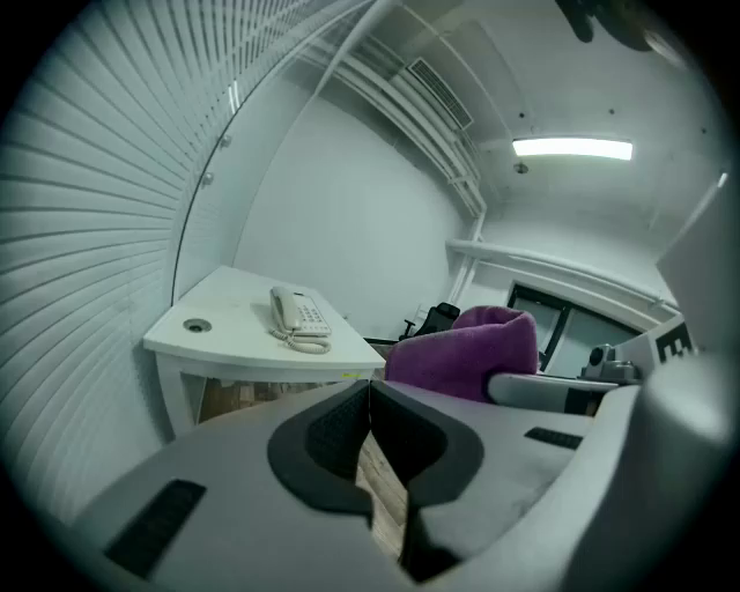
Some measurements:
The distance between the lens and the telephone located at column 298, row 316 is 0.47 m.
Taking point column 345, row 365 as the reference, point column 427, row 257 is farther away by 2.13 m.
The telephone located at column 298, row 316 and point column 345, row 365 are 0.19 m apart.
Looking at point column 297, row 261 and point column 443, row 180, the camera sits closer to point column 297, row 261.
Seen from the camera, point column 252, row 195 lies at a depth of 1.06 m.
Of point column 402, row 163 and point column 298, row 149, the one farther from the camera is point column 402, row 163.
